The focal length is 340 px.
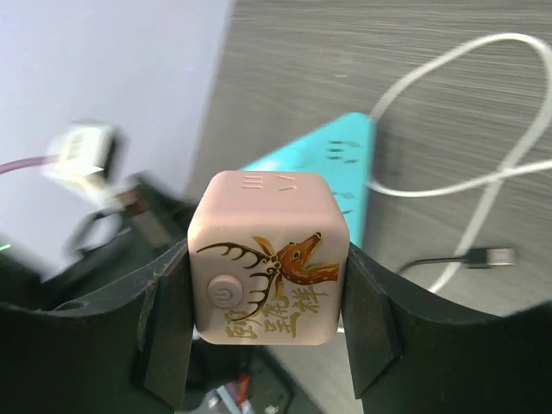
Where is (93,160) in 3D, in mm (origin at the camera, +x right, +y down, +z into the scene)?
(-126, -31, 230)

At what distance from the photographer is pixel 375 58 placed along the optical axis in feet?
1.011

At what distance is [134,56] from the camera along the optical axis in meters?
0.493

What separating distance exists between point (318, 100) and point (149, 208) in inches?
8.46

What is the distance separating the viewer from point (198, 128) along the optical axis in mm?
601

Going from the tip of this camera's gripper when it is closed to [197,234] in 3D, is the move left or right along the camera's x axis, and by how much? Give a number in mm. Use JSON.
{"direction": "left", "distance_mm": 23}

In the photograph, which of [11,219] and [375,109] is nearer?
[375,109]

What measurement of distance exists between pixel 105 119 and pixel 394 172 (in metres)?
0.435

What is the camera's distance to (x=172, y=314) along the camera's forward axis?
10.6 cm

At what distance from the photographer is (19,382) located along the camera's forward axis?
0.047 m

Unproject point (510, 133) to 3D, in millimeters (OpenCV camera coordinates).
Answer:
(160, -50, 230)

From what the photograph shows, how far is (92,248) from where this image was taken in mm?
250

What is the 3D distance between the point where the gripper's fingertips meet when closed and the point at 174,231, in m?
0.106

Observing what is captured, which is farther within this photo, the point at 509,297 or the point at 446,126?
the point at 446,126

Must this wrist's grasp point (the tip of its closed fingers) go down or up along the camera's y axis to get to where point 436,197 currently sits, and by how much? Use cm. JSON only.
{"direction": "up", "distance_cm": 2.5}

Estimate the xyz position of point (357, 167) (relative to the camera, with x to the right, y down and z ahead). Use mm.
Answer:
(65, -31, 273)

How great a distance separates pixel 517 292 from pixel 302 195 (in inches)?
7.48

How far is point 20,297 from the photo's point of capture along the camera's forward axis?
0.186 metres

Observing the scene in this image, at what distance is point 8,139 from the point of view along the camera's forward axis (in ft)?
1.476

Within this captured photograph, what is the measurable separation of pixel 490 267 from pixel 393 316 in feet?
0.625

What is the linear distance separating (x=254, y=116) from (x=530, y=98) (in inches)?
11.65

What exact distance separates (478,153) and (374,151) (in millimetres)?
86

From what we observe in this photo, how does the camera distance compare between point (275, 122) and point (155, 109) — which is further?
point (155, 109)

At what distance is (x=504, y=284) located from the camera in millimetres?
230

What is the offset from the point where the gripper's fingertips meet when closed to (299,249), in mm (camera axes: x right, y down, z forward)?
(10, -4, -37)

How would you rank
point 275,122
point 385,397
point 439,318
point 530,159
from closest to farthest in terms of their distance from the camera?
point 439,318, point 385,397, point 530,159, point 275,122

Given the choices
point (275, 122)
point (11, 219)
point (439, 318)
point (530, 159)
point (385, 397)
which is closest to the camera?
point (439, 318)
